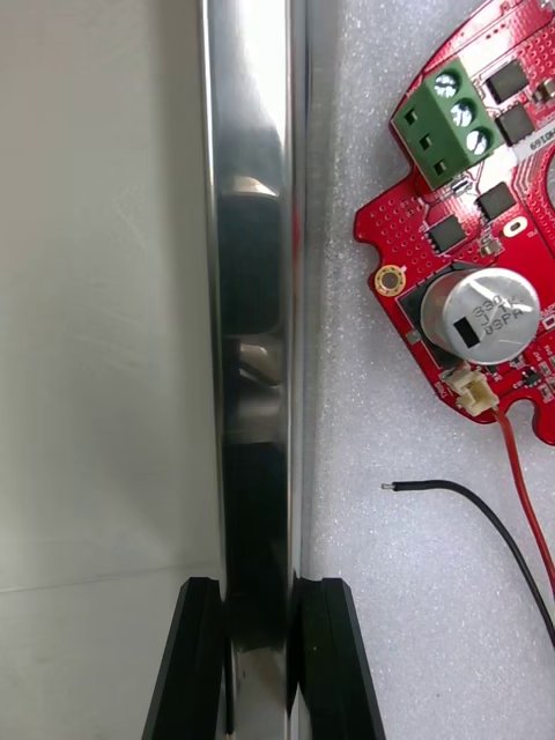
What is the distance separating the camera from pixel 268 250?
68mm

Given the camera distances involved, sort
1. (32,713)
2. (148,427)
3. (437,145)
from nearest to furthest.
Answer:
(437,145) < (148,427) < (32,713)

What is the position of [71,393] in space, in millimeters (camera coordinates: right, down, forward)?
(-42, 5, 98)

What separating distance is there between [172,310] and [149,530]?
5.3 cm

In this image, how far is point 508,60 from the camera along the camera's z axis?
8.0 cm

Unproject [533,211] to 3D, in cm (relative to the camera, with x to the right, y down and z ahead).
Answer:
(5.0, -3.0, 8.5)

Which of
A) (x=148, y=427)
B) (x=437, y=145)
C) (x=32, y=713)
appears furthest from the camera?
(x=32, y=713)

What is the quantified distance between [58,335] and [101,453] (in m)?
0.028

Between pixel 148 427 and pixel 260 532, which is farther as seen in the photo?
pixel 148 427

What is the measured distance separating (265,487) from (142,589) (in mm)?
58

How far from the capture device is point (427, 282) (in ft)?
0.293

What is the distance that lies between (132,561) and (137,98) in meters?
0.101

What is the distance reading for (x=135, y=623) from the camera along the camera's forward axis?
0.116 metres

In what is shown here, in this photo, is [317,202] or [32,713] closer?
[317,202]

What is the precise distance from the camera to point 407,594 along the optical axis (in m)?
0.118

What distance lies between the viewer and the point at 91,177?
0.282 ft

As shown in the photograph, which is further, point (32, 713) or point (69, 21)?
point (32, 713)

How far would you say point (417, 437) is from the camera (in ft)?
0.344

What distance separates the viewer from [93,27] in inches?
3.12

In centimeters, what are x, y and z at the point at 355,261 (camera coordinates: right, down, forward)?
(1.7, -2.1, 9.0)

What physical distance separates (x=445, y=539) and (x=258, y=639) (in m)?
0.055

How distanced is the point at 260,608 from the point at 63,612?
2.37 inches

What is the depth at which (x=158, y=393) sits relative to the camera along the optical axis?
99 millimetres
